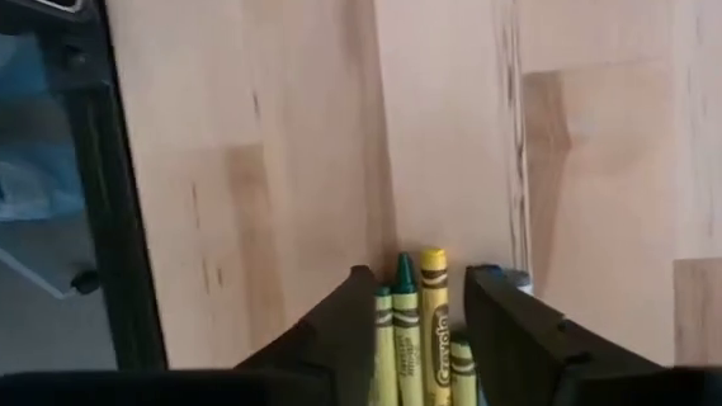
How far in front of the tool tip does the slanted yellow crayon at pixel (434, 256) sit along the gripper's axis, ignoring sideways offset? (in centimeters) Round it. ~2cm
